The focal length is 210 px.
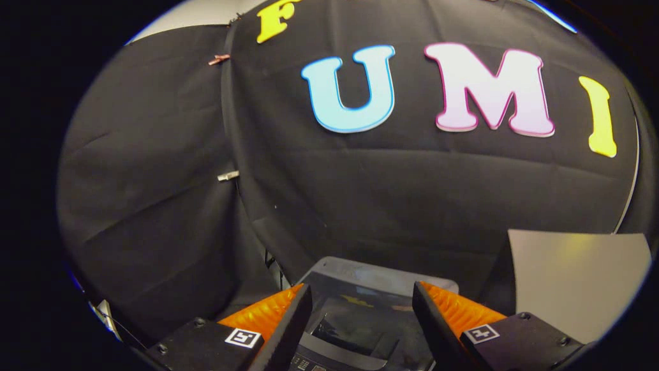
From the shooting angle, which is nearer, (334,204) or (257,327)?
(257,327)

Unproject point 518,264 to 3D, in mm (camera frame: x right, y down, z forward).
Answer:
(205, 96, 142)

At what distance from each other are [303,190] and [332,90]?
0.455 m

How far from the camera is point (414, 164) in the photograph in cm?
56.8

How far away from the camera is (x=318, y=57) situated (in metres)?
0.593

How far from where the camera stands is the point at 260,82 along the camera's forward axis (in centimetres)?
76.3

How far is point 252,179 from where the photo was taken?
99.4 centimetres

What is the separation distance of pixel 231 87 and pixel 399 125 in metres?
0.850

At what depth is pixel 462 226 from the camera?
54.1cm

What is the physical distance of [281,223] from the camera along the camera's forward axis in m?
1.034

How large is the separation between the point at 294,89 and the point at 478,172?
0.687 meters

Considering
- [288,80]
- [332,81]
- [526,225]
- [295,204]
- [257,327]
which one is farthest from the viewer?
[295,204]

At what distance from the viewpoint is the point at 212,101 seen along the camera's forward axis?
32.82 inches

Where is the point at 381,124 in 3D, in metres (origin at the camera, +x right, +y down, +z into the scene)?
(0.147, -0.208, 0.580)

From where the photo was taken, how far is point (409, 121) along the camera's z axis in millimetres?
531

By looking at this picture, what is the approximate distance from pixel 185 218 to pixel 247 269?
1.684 ft

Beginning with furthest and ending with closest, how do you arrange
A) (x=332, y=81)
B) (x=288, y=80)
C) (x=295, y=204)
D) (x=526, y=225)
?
(x=295, y=204)
(x=288, y=80)
(x=332, y=81)
(x=526, y=225)

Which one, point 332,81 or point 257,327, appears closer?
point 257,327

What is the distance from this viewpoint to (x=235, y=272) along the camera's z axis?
100.3 centimetres

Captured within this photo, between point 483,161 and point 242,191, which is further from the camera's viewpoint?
point 242,191

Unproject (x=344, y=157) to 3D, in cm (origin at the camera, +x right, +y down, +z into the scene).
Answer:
(4.7, -10.8, 69.0)

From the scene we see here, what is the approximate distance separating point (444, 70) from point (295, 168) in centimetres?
66.2

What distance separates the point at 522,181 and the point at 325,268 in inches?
24.03
